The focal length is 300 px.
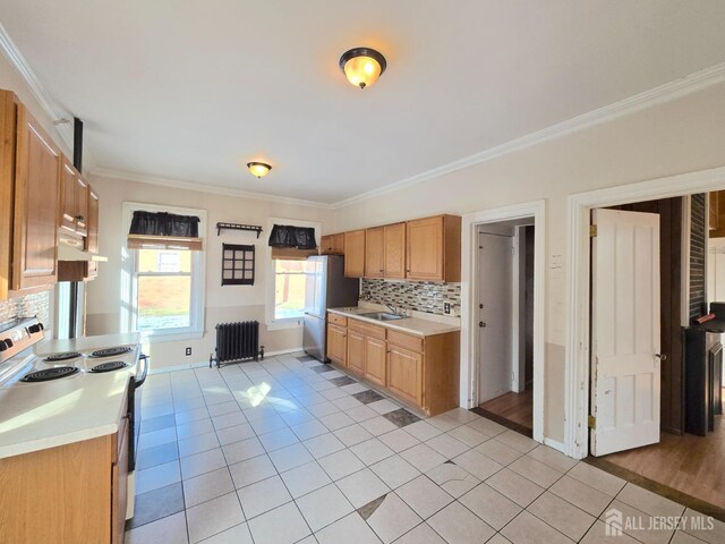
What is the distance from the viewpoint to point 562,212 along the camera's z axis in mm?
2529

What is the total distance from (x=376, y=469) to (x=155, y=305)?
3.77 metres

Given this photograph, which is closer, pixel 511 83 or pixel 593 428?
pixel 511 83

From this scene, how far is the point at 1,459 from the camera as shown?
45.3 inches

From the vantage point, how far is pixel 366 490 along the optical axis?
207 cm

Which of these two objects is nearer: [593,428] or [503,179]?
[593,428]

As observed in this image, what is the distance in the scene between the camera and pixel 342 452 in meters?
2.49

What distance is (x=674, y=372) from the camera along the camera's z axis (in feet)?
9.36

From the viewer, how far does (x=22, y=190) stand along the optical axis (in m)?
1.20

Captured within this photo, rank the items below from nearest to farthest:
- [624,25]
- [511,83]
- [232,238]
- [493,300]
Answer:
[624,25] → [511,83] → [493,300] → [232,238]

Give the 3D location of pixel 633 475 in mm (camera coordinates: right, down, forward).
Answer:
(2002, 1500, 2250)

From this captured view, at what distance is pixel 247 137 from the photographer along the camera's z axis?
9.40 feet

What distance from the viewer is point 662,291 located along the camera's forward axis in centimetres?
292

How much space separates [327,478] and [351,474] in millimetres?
176

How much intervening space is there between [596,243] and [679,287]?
3.83 ft

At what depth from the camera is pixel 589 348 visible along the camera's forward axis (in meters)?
2.48

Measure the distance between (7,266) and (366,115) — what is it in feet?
7.33

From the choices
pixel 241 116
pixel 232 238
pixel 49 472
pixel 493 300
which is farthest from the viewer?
pixel 232 238

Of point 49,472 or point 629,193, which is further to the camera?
point 629,193

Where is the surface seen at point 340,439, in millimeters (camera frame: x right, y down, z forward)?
(-195, 1475, 2691)

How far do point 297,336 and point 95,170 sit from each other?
361 cm

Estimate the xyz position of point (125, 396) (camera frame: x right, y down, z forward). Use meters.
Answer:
(-1.26, 0.66, 1.62)

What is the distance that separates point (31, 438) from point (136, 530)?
1032 mm
